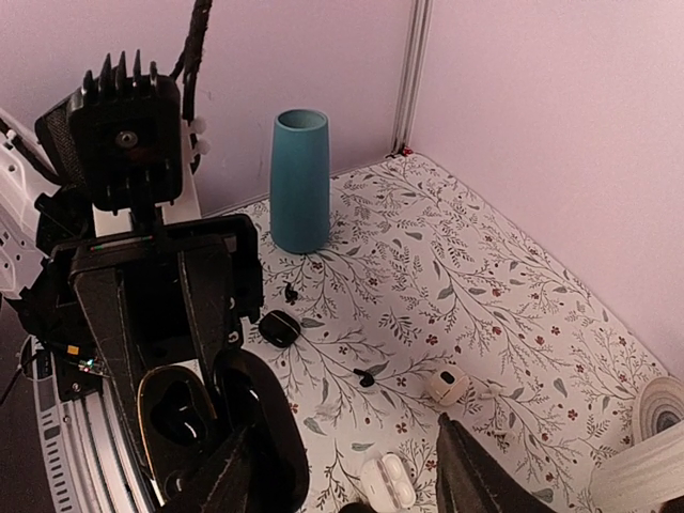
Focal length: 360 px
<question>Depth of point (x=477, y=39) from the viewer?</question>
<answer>About 0.570 metres from the camera.</answer>
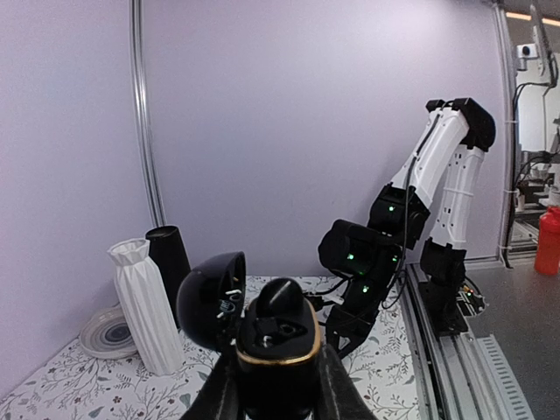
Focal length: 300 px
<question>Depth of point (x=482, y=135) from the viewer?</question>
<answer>About 0.434 metres from the camera.</answer>
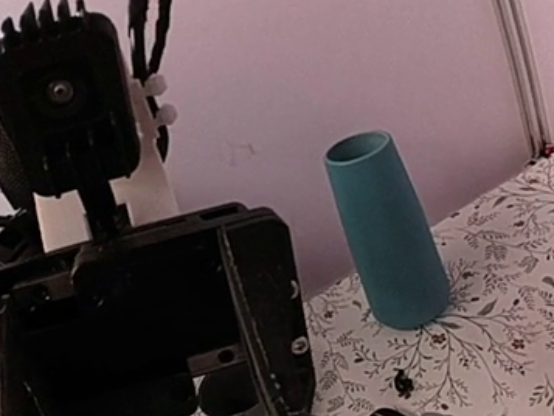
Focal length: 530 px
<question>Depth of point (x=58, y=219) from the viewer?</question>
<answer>About 0.225 metres from the camera.</answer>
